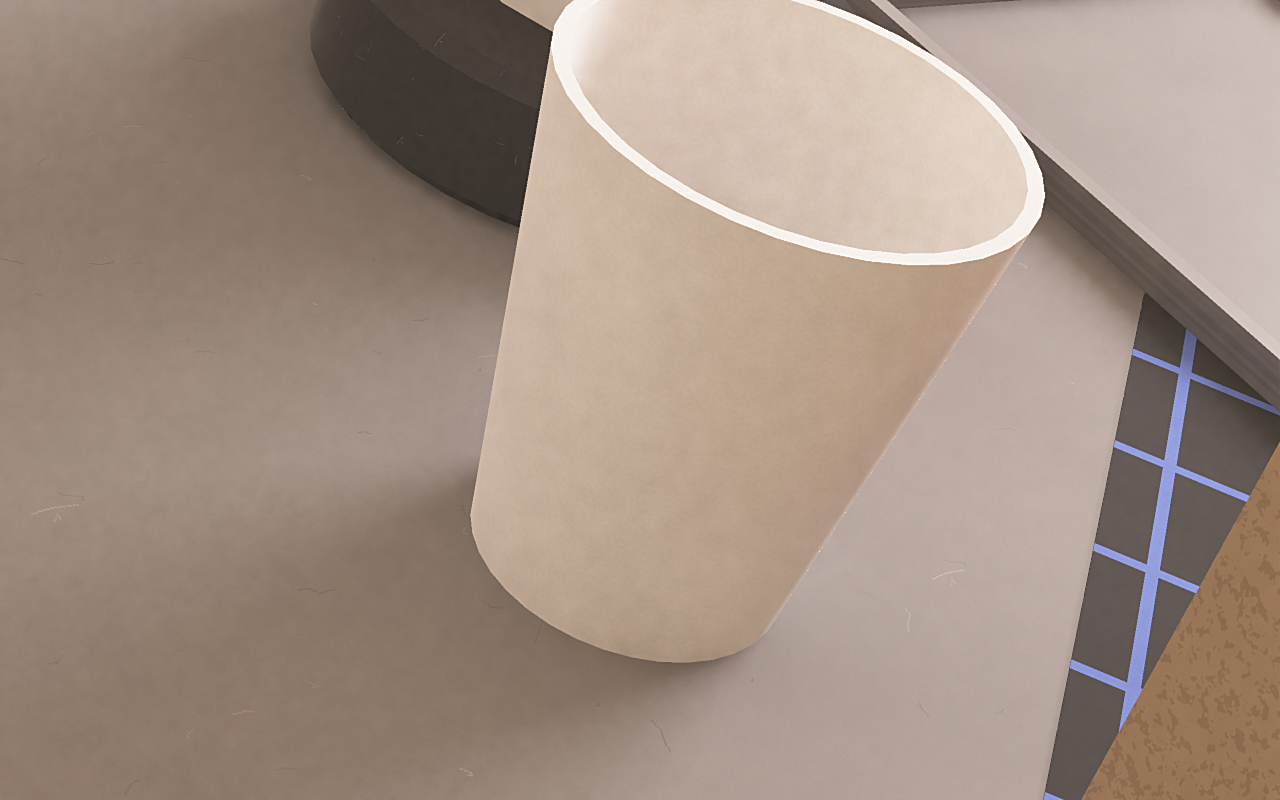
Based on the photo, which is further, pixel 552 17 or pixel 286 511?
pixel 552 17

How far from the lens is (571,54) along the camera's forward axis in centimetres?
46.2

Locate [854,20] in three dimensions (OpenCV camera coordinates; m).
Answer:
(0.039, -0.068, 0.492)

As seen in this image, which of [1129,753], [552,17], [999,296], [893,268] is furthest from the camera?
[999,296]

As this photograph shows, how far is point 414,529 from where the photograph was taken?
0.497m

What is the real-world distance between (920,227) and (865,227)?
1.3 cm

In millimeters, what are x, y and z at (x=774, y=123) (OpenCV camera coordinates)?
(25, -51, 501)

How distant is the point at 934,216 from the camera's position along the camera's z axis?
489 mm

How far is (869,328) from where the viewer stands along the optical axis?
1.431 feet

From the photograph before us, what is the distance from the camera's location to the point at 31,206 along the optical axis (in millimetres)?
542

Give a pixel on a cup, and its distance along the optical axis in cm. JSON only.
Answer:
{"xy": [716, 324], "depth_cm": 43.5}

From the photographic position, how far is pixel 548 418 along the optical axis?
1.525 feet

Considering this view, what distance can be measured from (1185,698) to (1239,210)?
0.410 m

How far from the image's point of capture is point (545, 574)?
482 mm

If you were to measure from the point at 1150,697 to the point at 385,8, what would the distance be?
318 millimetres

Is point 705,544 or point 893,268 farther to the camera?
point 705,544

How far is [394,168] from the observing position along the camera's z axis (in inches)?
23.43

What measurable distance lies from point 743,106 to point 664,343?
76 millimetres
